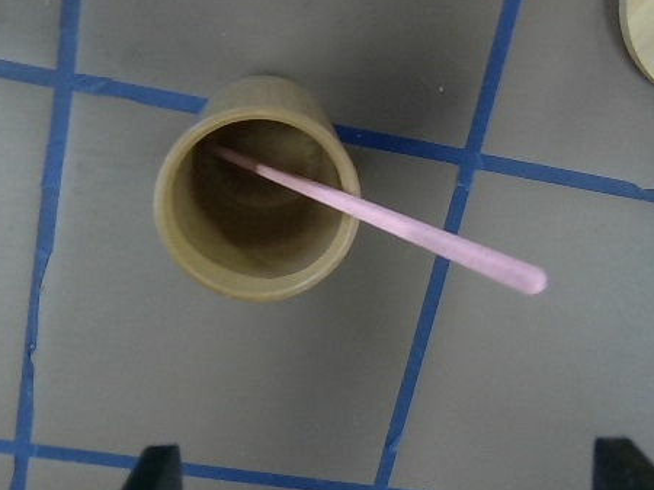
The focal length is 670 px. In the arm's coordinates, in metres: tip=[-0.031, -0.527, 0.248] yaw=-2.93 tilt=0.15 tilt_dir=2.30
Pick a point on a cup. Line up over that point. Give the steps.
Cup: pixel (257, 242)
Where the gripper would land: (322, 215)
Gap right in the image ≈ -0.036 m
Gap up in the image ≈ 0.004 m
Image right, in the arm's axes = (cos(yaw), sin(yaw)) = (cos(-2.93), sin(-2.93)) = (-0.978, -0.210)
Image up, in the arm's axes = (-sin(yaw), cos(yaw)) = (0.210, -0.978)
Move = gap right × image right + gap up × image up = -0.036 × (-0.978, -0.210) + 0.004 × (0.210, -0.978) = (0.036, 0.004) m
New position = tip + move = (-0.031, -0.527) + (0.036, 0.004) = (0.005, -0.523) m
Length of the move = √(0.036² + 0.004²) = 0.036 m
Already lined up (within 0.02 m)? 0.036 ≥ 0.02, so no
